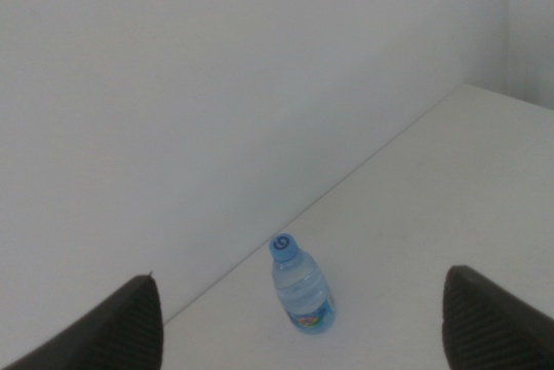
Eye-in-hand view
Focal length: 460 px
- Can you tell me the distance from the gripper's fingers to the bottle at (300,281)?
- Around 17.1 inches, I'd say.
